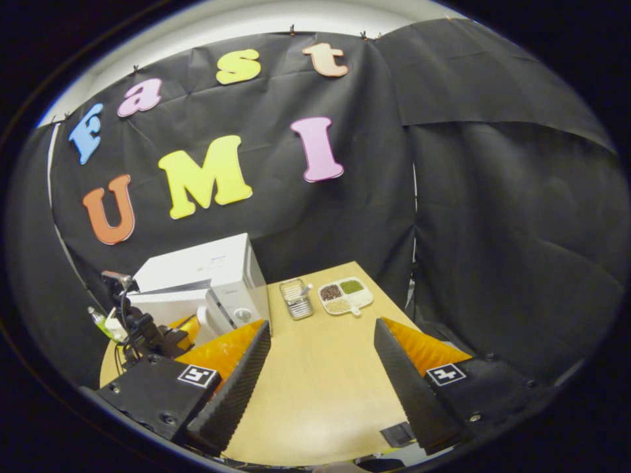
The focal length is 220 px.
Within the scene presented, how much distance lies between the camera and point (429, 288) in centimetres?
96.5

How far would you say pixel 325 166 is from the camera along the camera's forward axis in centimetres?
79.0

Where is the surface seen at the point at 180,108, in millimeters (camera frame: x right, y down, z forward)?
(-539, -591, 546)

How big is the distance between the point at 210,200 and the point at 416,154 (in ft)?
2.900

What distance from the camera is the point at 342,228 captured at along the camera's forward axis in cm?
90.4

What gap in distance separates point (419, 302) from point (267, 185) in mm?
1099

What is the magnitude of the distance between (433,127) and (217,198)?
908 mm

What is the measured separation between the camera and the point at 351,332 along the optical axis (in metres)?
0.512

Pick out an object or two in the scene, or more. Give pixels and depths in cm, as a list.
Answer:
- small metal basket (296, 299): 61.2 cm

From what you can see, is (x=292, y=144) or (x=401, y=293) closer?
(x=292, y=144)

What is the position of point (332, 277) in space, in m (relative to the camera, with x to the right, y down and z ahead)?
(0.066, 0.182, 0.797)

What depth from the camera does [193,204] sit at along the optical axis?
71.9 centimetres

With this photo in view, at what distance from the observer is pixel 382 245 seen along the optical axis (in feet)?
3.167

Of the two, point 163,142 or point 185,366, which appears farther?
point 163,142

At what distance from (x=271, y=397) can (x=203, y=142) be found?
0.951 m

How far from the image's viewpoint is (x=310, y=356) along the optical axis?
0.449 meters

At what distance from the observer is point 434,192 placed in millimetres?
756
